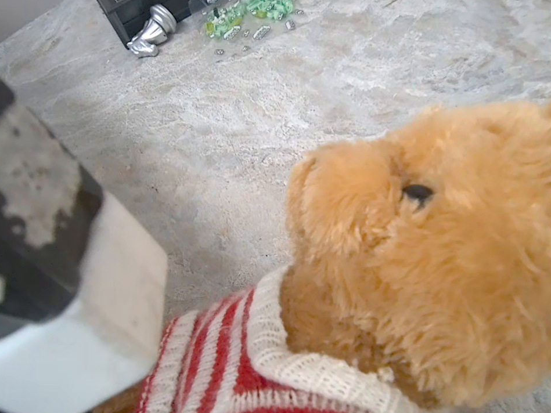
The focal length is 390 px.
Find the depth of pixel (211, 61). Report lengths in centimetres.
40.7
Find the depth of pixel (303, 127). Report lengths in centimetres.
33.4
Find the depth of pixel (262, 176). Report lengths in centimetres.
31.3
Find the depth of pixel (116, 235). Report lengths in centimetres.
7.3
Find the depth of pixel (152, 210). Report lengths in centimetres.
31.6
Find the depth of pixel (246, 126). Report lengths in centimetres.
34.7
